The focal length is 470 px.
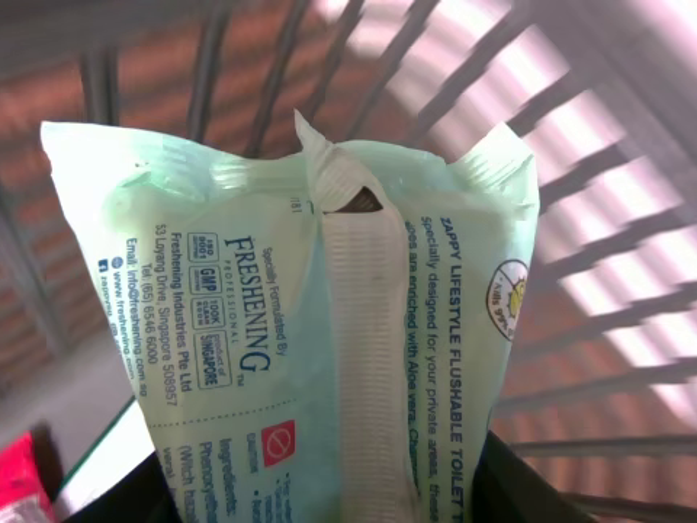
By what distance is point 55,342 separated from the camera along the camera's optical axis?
0.785 feet

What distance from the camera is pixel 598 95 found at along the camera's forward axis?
0.668 ft

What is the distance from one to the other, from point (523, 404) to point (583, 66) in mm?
202

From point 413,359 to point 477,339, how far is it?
0.034 ft

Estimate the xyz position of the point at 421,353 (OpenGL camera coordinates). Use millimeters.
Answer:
(11, -14, -72)

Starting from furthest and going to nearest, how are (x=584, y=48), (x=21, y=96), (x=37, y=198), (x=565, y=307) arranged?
(x=565, y=307) → (x=584, y=48) → (x=37, y=198) → (x=21, y=96)

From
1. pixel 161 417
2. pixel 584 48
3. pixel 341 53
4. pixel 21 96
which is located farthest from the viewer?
pixel 341 53

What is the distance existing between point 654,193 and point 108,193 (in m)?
0.220

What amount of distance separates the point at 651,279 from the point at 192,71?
217mm

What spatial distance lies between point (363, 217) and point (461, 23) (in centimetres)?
18.7

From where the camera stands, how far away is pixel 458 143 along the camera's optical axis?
9.94 inches

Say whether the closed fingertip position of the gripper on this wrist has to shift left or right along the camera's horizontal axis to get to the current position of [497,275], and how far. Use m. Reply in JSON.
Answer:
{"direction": "right", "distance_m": 0.028}

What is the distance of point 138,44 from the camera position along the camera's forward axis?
0.137 meters

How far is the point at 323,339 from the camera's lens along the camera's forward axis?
0.070 m

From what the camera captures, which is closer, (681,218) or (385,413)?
(385,413)

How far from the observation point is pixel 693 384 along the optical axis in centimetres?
22.5

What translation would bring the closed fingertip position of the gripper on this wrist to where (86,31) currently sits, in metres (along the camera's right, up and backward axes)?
(-0.064, 0.094, -0.025)

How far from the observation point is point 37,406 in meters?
0.252

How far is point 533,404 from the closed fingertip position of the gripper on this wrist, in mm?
243

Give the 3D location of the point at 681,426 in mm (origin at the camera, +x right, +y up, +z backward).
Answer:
(158, -78, -229)

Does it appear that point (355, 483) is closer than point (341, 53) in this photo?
Yes

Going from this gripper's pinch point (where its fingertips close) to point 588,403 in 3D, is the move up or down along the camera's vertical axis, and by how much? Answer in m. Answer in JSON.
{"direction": "down", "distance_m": 0.045}

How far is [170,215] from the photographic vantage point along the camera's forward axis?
2.55 inches

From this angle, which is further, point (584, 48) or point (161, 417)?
point (584, 48)

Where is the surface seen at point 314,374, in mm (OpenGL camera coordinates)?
(-5, -17, -69)

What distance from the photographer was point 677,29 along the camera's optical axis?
0.593 feet

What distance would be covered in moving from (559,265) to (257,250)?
0.221 m
